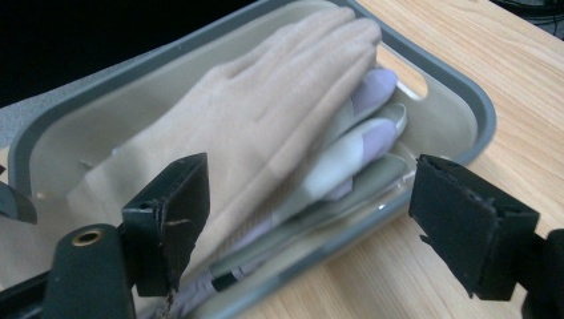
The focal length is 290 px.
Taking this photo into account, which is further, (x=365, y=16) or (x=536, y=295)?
(x=365, y=16)

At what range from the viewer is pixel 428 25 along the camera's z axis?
12.49 inches

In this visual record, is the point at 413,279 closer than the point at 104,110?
Yes

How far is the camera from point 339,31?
0.587 feet

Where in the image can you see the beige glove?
(266, 105)

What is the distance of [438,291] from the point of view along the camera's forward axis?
0.633ft

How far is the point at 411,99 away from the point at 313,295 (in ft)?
0.514

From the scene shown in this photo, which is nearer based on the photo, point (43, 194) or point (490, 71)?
point (43, 194)

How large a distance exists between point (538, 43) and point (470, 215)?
12.77 inches

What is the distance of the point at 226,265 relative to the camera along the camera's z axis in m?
0.192

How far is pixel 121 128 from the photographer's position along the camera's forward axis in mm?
240

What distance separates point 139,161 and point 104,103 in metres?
0.083

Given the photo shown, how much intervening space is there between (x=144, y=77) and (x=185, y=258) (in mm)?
196

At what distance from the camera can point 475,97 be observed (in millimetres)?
160

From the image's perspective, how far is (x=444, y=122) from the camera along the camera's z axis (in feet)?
0.622

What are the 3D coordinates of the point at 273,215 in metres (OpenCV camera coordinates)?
(-0.005, 0.034, 0.172)

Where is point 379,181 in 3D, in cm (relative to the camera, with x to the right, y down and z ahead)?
(6.9, 1.6, 20.3)

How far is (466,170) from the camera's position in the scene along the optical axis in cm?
8.4
